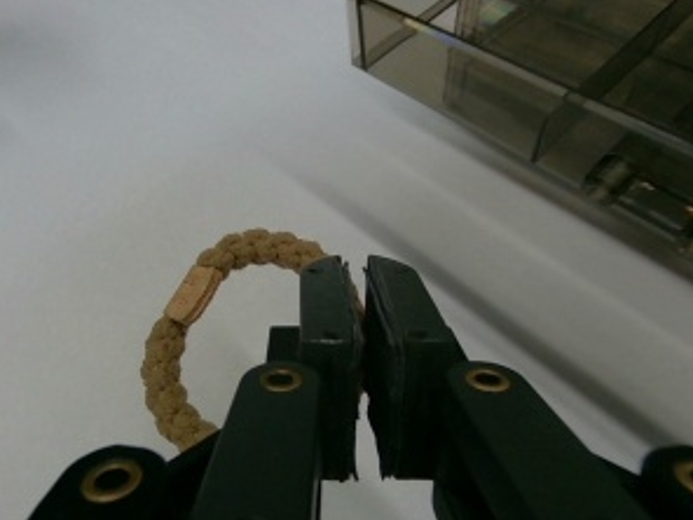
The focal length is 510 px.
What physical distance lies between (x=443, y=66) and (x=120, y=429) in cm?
17.1

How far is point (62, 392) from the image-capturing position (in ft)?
0.641

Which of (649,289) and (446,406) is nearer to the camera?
(446,406)

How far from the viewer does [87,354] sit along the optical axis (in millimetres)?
204

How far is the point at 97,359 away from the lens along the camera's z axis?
20.3 centimetres

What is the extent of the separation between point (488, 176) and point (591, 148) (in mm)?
110

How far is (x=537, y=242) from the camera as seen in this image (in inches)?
8.88

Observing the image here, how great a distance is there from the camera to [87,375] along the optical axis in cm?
19.9

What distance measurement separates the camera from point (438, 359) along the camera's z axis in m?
0.074

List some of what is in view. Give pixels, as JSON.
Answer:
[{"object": "tan braided bracelet", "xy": [200, 305]}, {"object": "box", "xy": [635, 90]}]

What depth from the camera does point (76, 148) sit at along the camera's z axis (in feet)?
0.917

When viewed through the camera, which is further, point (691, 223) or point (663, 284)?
point (663, 284)

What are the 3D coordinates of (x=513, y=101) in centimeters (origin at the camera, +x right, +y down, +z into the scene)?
(4.7, -4.5, 14.8)

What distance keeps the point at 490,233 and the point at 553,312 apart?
0.044 m

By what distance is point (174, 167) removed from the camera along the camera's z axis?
265 mm

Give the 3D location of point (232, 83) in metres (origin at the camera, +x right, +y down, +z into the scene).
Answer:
(-0.069, -0.106, 0.303)

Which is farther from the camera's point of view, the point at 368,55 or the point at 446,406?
the point at 368,55

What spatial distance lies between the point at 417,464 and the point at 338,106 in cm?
23.7
